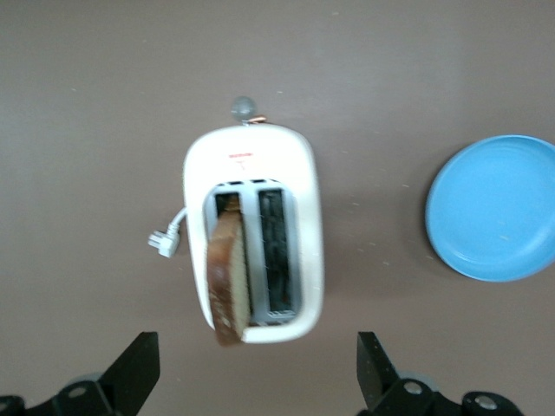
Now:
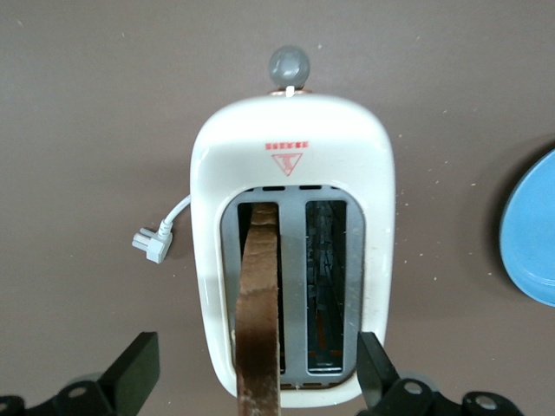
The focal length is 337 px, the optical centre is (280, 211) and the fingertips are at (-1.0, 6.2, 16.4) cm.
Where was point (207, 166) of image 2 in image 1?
[194, 170]
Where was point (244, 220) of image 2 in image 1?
[220, 207]
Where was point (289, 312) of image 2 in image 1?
[253, 269]
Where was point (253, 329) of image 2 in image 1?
[216, 255]
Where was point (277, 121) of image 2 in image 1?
[235, 141]
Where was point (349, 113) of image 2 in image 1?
[280, 134]
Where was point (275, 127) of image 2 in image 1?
[234, 144]
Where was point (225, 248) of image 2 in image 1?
[209, 226]
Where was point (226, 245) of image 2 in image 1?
[209, 224]
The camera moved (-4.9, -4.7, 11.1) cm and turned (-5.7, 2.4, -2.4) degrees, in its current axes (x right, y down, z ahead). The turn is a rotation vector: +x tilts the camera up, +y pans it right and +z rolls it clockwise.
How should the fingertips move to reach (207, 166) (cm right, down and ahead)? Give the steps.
Match in image 1: (194, 170)
Lens distortion: small
Without the rotation = (194, 170) rotated by (5.7, -2.4, 2.4) degrees = (180, 131)
Shift in y = 131 - 166 = -35 px
Pixels from centre = 131 - 211 = -80 px
Depth = (focal length * move down - pixels from centre * move ahead) / shift = (337 * (-4.7) - (-80) * 11.1) / (-35) = (-1583.9 - (-888)) / (-35) = -695.9 / (-35) = 19.9 cm
Right of the camera = (x - centre x) * depth / focal length = (207 - 280) * 19.9 / 337 = -4.3 cm
Down from the camera = (y - centre y) * depth / focal length = (166 - 211) * 19.9 / 337 = -2.7 cm
From the fingertips = (right, down, depth) - fingertips = (-4.3, -2.7, 19.9) - (-1.0, 6.2, 16.4) = (-3.3, -8.9, 3.5) cm
Would the fingertips close on that exact spot? no
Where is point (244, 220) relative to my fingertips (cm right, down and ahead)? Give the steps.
Match in image 1: (220, 207)
Lens distortion: small
Without the rotation = (220, 207) rotated by (5.7, -2.4, 2.4) degrees = (206, 170)
Shift in y = 170 - 220 = -50 px
Pixels from centre = 170 - 211 = -41 px
Depth = (focal length * move down - pixels from centre * move ahead) / shift = (337 * (-4.7) - (-41) * 11.1) / (-50) = (-1583.9 - (-455.1)) / (-50) = -1128.8 / (-50) = 22.6 cm
Right of the camera = (x - centre x) * depth / focal length = (244 - 280) * 22.6 / 337 = -2.4 cm
Down from the camera = (y - centre y) * depth / focal length = (220 - 211) * 22.6 / 337 = 0.6 cm
From the fingertips = (right, down, depth) - fingertips = (-2.4, 0.6, 22.6) - (-1.0, 6.2, 16.4) = (-1.4, -5.6, 6.2) cm
Would the fingertips close on that exact spot? no
